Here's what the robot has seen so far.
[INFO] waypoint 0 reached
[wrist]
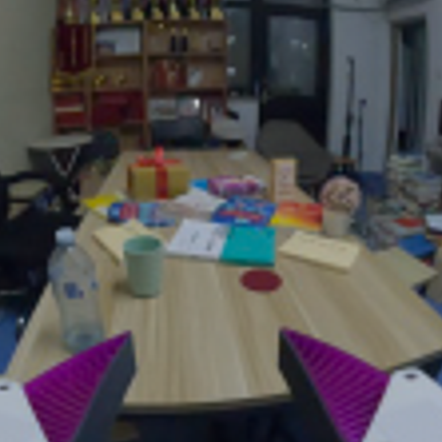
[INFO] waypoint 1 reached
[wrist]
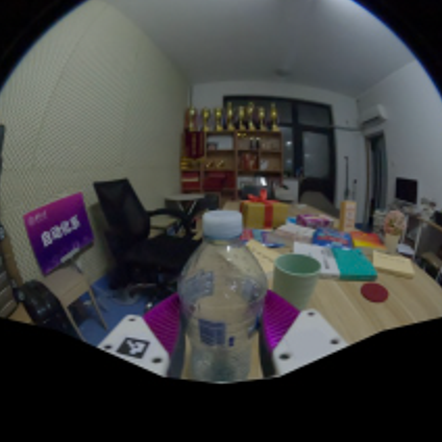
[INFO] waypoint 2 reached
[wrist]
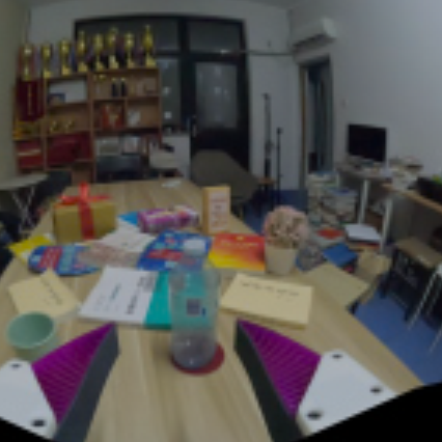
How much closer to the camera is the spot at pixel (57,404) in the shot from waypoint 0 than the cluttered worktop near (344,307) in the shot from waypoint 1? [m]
0.18 m.

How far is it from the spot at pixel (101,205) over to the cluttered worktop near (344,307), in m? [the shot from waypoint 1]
1.39 m.

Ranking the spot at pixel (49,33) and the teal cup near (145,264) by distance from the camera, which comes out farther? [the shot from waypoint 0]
The spot at pixel (49,33).

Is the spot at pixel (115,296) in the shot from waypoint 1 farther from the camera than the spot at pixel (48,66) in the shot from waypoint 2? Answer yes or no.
No.

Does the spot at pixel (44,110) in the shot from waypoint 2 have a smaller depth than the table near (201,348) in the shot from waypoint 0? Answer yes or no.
No.

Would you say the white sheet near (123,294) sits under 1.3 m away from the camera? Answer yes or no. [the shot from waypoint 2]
Yes.

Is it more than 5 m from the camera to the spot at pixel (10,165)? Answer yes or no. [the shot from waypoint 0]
No.

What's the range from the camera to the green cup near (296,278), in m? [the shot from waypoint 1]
0.24 m.

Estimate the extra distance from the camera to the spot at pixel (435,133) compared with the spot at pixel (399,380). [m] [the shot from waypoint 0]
2.96 m.

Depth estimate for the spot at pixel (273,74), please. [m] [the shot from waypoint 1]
2.50 m.

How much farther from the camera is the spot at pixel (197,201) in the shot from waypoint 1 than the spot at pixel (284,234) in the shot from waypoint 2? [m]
2.34 m.

